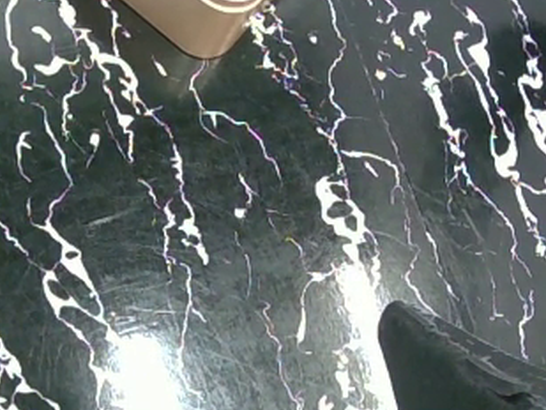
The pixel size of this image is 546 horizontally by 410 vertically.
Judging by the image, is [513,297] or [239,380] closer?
[239,380]

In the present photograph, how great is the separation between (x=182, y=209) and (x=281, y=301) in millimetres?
75

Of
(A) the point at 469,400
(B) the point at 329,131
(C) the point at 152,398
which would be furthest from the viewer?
(B) the point at 329,131

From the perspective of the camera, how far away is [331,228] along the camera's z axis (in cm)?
40.9

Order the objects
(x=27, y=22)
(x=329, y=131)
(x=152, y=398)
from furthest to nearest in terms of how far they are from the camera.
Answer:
(x=329, y=131) → (x=27, y=22) → (x=152, y=398)

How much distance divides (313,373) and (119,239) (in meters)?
0.130

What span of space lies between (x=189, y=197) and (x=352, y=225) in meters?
0.099

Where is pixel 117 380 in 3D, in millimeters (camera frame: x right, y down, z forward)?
(-79, 90, 342)

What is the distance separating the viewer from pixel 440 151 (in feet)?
1.483

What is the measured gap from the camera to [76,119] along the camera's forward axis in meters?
0.371

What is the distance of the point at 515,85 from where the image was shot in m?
0.488

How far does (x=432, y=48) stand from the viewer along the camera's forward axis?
47.1cm

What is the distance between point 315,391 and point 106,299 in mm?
125

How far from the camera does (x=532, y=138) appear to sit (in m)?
0.481

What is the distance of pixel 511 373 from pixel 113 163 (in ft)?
0.974

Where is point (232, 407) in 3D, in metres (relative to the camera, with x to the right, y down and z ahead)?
(-0.022, 0.107, 0.360)

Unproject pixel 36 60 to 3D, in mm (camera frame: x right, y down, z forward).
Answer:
(-131, -80, 371)

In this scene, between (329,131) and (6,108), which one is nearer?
(6,108)

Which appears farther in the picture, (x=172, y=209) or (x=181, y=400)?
(x=172, y=209)

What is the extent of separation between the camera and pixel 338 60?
0.442m

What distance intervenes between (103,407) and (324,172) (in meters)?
0.185

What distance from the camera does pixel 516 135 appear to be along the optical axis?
0.477m

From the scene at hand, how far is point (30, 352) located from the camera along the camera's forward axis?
0.330 m
